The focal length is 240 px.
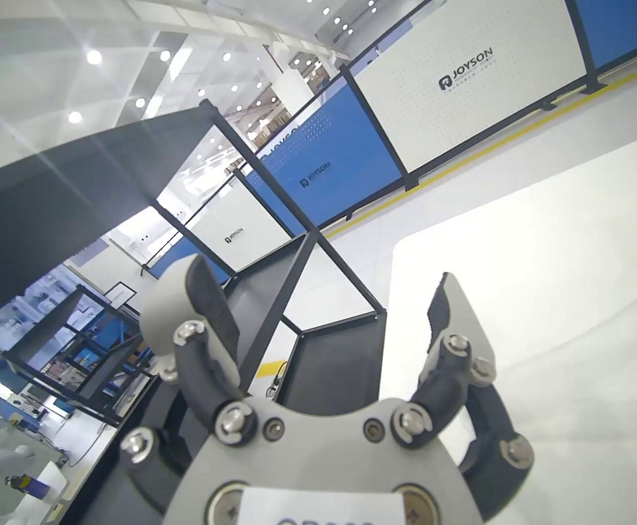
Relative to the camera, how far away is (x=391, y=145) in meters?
2.091

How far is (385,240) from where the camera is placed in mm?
1876

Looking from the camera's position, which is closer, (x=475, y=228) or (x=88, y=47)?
(x=475, y=228)

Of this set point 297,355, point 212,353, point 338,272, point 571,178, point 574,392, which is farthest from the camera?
point 338,272

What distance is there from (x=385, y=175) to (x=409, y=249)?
200.7 cm

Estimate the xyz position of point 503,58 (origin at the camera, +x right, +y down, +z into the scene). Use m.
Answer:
(1.278, -1.450, 1.532)

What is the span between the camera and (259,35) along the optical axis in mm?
3543

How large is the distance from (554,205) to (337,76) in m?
2.119

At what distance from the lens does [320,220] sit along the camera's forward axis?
2756 mm

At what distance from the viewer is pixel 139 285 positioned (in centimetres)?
340.3

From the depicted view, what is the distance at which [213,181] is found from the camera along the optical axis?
173.52 inches

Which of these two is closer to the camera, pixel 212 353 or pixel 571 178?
pixel 212 353

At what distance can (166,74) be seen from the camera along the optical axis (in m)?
3.437

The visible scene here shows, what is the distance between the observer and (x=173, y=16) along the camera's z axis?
2.837 meters

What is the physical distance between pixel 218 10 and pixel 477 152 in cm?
384.5

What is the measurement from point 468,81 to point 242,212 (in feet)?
8.213

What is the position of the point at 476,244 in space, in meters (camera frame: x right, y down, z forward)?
(0.244, -0.029, 0.376)
